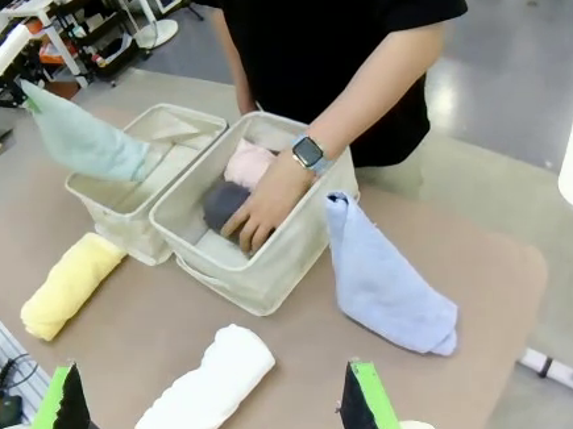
### Suppose the left side of the image were blacked out. Would the blue towel near (381, 292) be hidden?
no

### Would the centre of the photo get closer to the yellow roll if the yellow roll were nudged slightly rightward?
yes

